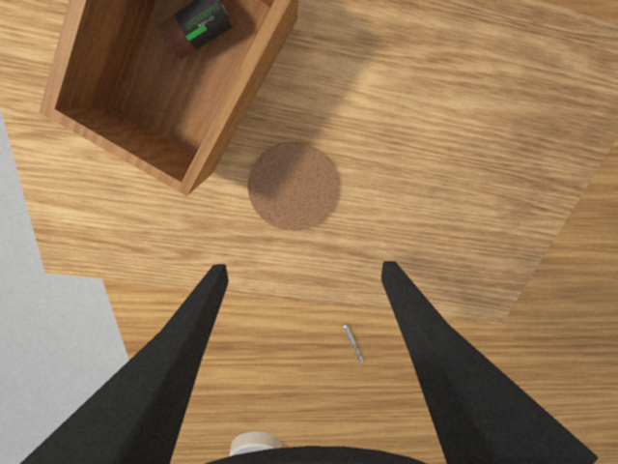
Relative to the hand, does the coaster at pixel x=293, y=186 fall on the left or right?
Left
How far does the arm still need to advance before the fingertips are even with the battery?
129 mm
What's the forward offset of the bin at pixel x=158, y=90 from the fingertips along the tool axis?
152 mm
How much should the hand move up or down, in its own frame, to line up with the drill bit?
Down: 223 mm
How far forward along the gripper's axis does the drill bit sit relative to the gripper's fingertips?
141 mm
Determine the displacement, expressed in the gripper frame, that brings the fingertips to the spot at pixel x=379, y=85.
Right: 71 mm, then up: 93 mm, then forward: 159 mm
